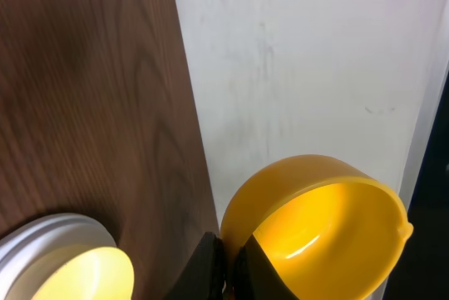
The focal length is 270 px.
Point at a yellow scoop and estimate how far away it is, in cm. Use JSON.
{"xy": [322, 215], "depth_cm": 11.6}
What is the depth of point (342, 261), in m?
0.113
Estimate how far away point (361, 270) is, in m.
0.108
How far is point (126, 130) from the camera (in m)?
0.372
